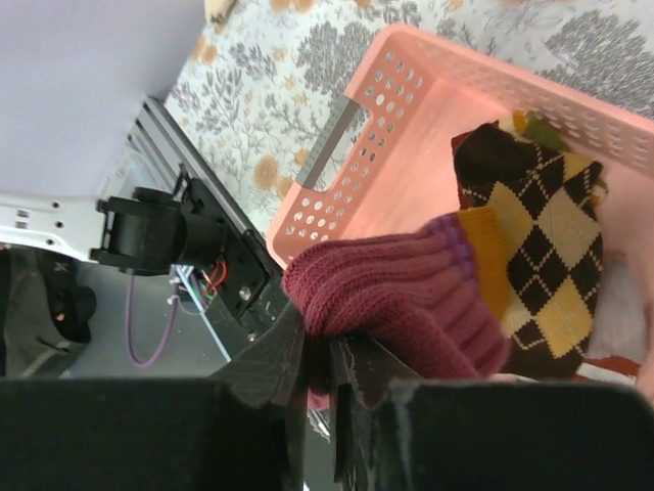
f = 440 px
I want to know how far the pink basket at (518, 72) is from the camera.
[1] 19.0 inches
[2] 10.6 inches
2
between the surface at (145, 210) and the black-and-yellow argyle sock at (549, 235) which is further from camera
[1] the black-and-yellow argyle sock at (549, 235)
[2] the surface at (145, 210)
2
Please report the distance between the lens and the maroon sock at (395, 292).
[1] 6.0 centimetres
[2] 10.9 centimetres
2
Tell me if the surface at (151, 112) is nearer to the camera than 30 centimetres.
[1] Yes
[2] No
2
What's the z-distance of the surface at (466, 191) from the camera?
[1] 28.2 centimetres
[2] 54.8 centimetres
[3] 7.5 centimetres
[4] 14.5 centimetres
1
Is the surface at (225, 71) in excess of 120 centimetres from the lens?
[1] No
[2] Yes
1
